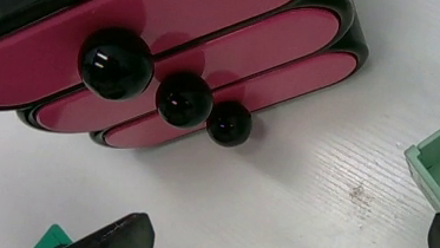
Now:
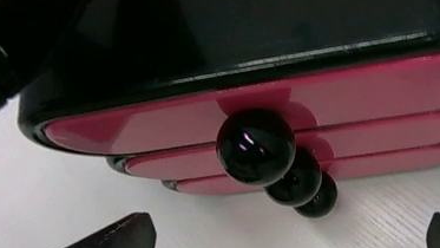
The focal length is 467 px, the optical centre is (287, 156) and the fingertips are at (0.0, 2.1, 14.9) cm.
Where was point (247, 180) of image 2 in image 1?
[113, 96]
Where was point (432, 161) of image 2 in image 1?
[337, 74]
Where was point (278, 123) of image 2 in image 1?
[130, 38]
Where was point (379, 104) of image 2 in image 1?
[224, 5]
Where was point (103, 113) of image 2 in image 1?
out of view
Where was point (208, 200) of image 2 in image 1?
[145, 152]
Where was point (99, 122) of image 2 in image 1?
out of view
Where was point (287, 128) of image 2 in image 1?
[141, 43]
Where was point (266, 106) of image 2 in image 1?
[114, 24]
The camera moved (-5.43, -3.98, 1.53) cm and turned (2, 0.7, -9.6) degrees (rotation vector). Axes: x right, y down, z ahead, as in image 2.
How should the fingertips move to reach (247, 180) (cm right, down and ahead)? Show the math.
Match in image 1: (113, 96)
Lens distortion: small
Corrected for the turn = (113, 96) rotated by (-2, -0.7, 9.6) degrees = (118, 84)
Parallax in x = 118 − 247 = -129 px
Pixels from centre = 118 − 287 = -169 px
Depth = (focal length × move right − pixels from centre × move ahead) / parallax = (467 × (-5.43) − (-169) × 1.53) / (-129) = (-2535.81 − (-258.57)) / (-129) = -2277.24 / (-129) = 17.7 cm
Right of the camera = (x − centre x) × depth / focal length = (247 − 287) × 17.7 / 467 = -1.5 cm
Down from the camera = (y − centre y) × depth / focal length = (180 − 156) × 17.7 / 467 = 0.9 cm
From the fingertips = (right, down, depth) − fingertips = (-1.5, 0.9, 17.7) − (0.0, 2.1, 14.9) = (-1.5, -1.2, 2.8) cm
Between the fingers? no
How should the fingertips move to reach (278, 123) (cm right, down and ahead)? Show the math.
Match in image 1: (130, 38)
Lens distortion: small
Corrected for the turn = (130, 38) rotated by (-2, -0.7, 9.6) degrees = (146, 30)
Parallax in x = 146 − 278 = -132 px
Pixels from centre = 146 − 287 = -141 px
Depth = (focal length × move right − pixels from centre × move ahead) / parallax = (467 × (-5.43) − (-141) × 1.53) / (-132) = (-2535.81 − (-215.73)) / (-132) = -2320.08 / (-132) = 17.6 cm
Right of the camera = (x − centre x) × depth / focal length = (278 − 287) × 17.6 / 467 = -0.3 cm
Down from the camera = (y − centre y) × depth / focal length = (123 − 156) × 17.6 / 467 = -1.2 cm
From the fingertips = (right, down, depth) − fingertips = (-0.3, -1.2, 17.6) − (0.0, 2.1, 14.9) = (-0.3, -3.3, 2.7) cm
Between the fingers? no
